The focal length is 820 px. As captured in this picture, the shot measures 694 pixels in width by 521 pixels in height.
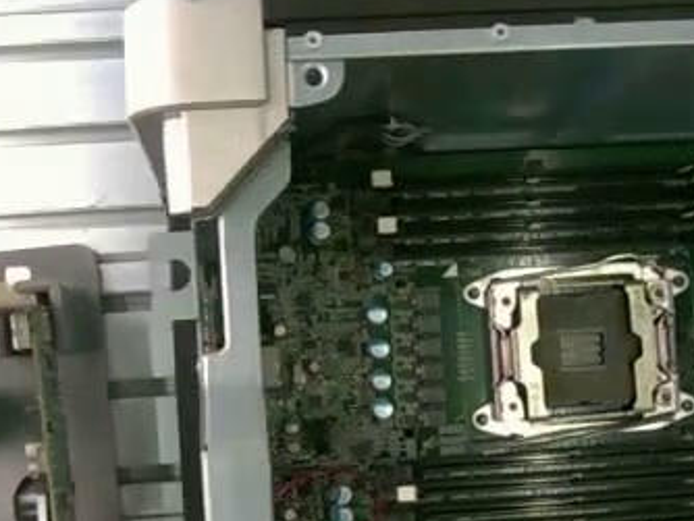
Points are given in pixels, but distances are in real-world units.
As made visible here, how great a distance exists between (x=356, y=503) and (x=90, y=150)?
7.96 inches

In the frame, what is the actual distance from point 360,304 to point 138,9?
0.180m

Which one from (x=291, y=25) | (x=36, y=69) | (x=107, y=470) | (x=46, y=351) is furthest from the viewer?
(x=36, y=69)

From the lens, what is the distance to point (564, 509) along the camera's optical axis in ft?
1.202

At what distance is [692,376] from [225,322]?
0.818ft

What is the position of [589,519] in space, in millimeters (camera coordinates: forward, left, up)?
(367, -108, -116)

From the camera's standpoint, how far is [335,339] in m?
0.363

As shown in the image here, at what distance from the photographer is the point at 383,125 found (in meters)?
0.323

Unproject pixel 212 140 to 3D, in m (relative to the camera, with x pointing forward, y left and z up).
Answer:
(0.217, 0.036, 0.032)

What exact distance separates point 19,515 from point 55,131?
18.2 centimetres

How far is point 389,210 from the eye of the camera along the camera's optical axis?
14.16 inches

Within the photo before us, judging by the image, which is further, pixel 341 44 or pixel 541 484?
pixel 541 484

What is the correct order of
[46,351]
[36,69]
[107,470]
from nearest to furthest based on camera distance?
[46,351] → [107,470] → [36,69]

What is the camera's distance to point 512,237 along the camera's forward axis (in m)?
0.378

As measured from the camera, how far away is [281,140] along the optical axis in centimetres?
23.3

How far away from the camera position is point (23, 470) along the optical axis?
34.6 centimetres

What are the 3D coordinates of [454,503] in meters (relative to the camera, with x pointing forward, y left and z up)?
(0.359, -0.047, -0.107)

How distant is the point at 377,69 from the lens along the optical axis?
0.234 meters

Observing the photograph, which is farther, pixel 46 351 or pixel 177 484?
pixel 177 484

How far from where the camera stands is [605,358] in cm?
37.6

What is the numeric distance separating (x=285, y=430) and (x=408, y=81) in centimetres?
16.3

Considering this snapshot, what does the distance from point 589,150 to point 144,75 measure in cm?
23.2

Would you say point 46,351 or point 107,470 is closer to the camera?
point 46,351
